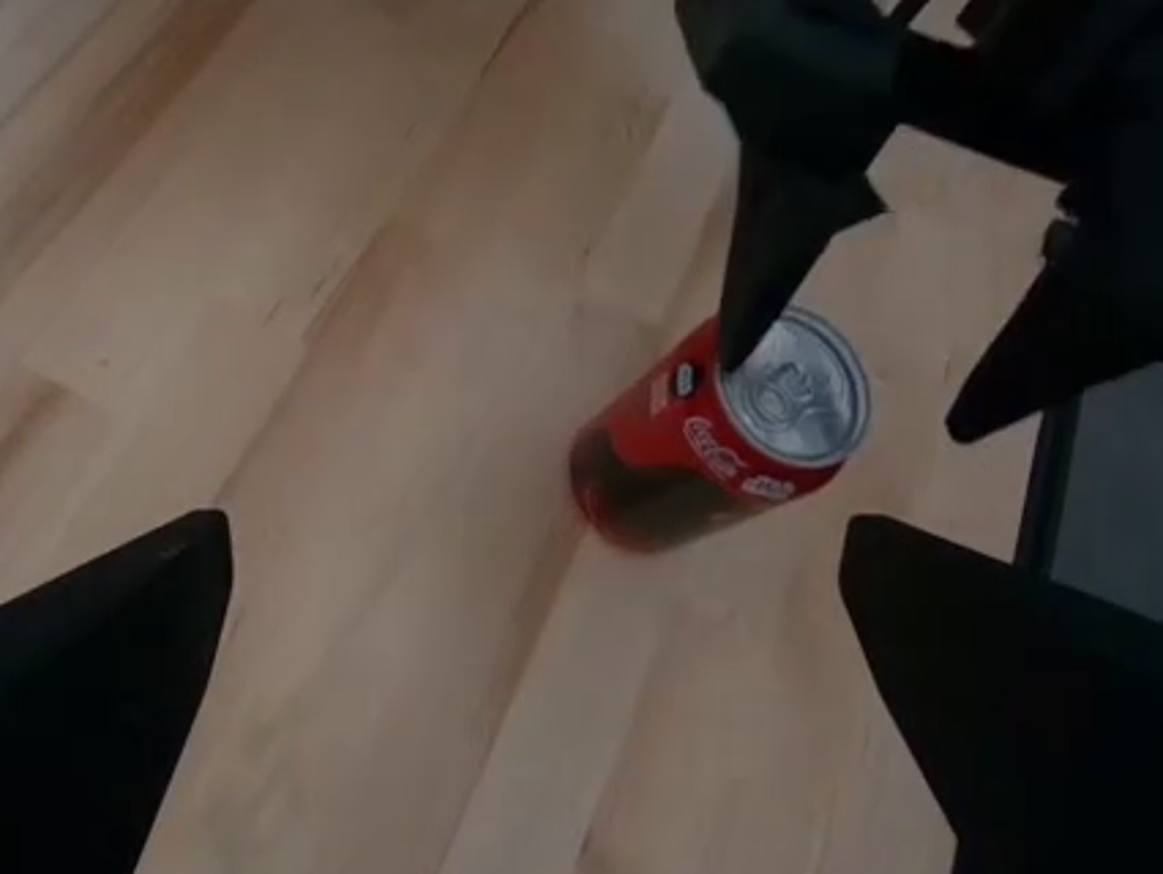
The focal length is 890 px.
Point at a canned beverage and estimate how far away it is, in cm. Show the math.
Pixel: (711, 446)
Opposite edges: (682, 339), (751, 514)
Apparent size = √((751 - 682)² + (514 - 339)²) = 188 px
Real size ≈ 6.1 cm
Distance = focal length × real size / apparent size = 890 × 6.1 / 188 = 28.9 cm
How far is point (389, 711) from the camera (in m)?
0.332
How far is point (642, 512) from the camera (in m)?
0.326
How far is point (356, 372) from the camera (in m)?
0.375
